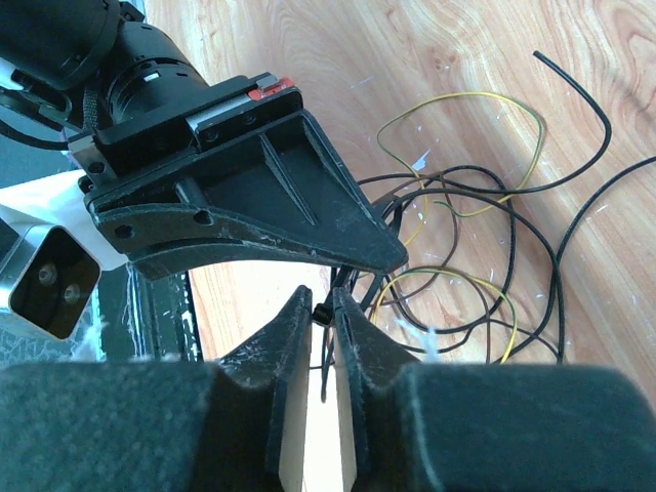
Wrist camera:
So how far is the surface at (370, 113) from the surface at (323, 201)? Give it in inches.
Approx. 7.1 inches.

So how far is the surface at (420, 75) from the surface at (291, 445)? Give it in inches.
Approx. 12.0 inches.

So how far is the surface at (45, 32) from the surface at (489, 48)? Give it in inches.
Approx. 10.7 inches.

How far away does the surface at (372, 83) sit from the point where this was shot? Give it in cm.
Approx. 32.7 centimetres.

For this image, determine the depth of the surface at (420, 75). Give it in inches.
Approx. 12.1 inches.

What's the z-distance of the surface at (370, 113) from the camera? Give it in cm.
Approx. 32.0 centimetres.

